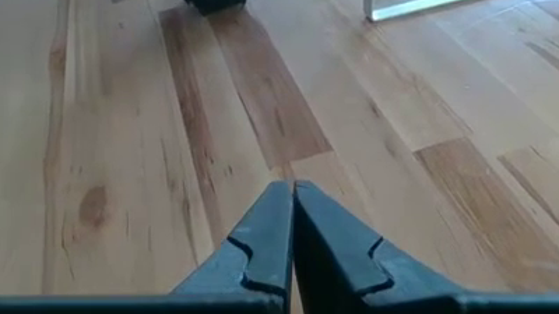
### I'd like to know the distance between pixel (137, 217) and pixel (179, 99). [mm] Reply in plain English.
Roughly 106 mm in a straight line.

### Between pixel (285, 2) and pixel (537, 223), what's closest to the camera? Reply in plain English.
Going with pixel (537, 223).

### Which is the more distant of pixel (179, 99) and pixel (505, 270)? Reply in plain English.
Farther: pixel (179, 99)

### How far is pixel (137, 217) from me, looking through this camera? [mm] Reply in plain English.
Approximately 267 mm.

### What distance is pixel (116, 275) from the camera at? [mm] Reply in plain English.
Maybe 243 mm.

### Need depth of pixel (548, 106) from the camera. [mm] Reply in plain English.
The depth is 308 mm.

